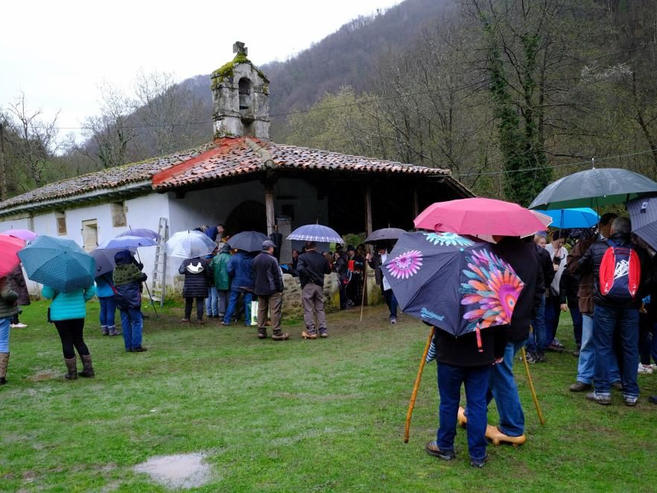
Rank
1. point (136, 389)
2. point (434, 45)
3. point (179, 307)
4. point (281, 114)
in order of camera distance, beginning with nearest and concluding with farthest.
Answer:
point (136, 389) → point (179, 307) → point (434, 45) → point (281, 114)

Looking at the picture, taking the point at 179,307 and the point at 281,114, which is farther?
the point at 281,114

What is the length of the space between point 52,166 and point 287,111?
616 inches

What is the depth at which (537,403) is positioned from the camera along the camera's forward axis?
468 cm

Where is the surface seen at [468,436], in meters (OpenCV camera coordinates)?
(0.96, 1.30, 3.73)

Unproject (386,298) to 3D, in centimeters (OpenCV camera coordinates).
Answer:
(119, 106, 1107)

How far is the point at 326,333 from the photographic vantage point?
9.37 meters

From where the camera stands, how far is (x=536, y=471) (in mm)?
3643

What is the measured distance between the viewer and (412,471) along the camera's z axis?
3.62 metres

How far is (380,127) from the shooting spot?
29.5m

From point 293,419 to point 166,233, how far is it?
9.56 meters

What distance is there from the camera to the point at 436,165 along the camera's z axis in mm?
26234

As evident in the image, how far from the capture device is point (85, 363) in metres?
6.67

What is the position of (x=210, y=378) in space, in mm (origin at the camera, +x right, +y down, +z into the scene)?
(-1410, 1578, 6539)

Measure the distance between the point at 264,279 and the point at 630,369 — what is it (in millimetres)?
5613

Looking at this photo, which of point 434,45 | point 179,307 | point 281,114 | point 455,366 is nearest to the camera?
point 455,366

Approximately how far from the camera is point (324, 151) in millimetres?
16144

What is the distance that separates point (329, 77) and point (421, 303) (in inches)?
1565

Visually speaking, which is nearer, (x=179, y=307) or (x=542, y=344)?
(x=542, y=344)

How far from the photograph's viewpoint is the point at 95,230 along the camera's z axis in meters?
16.7

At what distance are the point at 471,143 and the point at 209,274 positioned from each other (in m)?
17.8

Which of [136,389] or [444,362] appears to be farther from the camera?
[136,389]

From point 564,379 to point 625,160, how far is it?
717 inches
